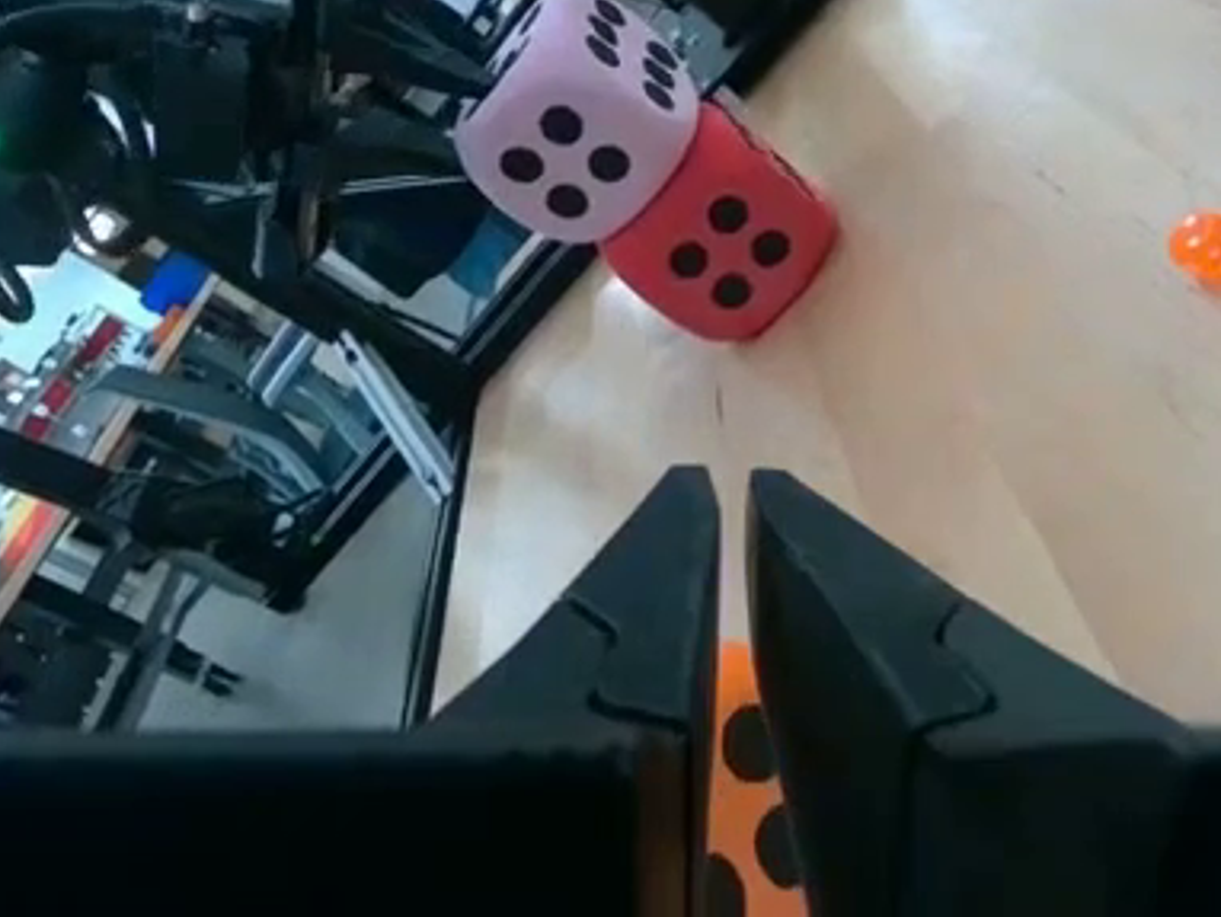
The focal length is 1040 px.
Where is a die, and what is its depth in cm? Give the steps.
Location: (570, 145)
Edge pixels: (516, 215), (645, 21)
Size in pixels = sqrt((645 - 516)^2 + (215 - 21)^2) = 233 px
Physical size: about 10.1 cm
Distance = focal length * physical size / size in pixels = 1040 * 10.1 / 233 = 45.1 cm
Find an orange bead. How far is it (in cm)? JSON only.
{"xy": [1209, 241], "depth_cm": 27.2}
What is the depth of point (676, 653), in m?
0.067
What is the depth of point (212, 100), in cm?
39.9
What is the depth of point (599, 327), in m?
0.656
